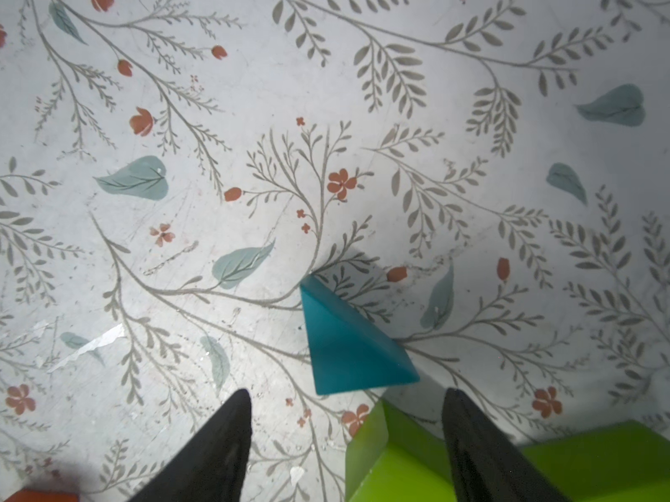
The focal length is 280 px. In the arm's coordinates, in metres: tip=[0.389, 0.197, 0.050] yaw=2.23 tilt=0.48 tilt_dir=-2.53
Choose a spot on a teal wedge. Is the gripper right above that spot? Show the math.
Teal wedge: pixel (349, 344)
Going straight down, the gripper lands at: (351, 386)
Error right in the image ~ -0.001 m
Error up in the image ~ 0.016 m
Image right, in the arm's axes = (cos(yaw), sin(yaw)) = (cos(2.23), sin(2.23)) = (-0.612, 0.790)
Image up, in the arm's axes = (-sin(yaw), cos(yaw)) = (-0.790, -0.612)
Move = error right * image right + error up * image up = -0.001 * (-0.612, 0.790) + 0.016 * (-0.790, -0.612) = (-0.012, -0.011) m
Target = tip + move = (0.389, 0.197) + (-0.012, -0.011) = (0.377, 0.186) m
Length of the move = sqrt((-0.012)**2 + (-0.011)**2) = 0.016 m
Lined up (within 0.02 m)? 0.016 < 0.02, so yes
